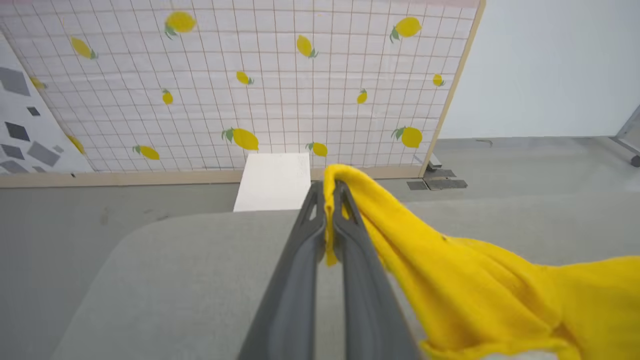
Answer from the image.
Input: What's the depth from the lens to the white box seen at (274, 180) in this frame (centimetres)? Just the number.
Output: 76.6
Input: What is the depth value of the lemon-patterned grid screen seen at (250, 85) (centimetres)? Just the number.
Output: 70.9
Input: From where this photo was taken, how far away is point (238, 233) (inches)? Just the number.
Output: 14.3
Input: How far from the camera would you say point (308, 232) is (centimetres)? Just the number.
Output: 7.7
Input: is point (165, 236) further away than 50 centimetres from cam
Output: nope
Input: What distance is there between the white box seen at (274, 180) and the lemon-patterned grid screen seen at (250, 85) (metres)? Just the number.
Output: 0.293
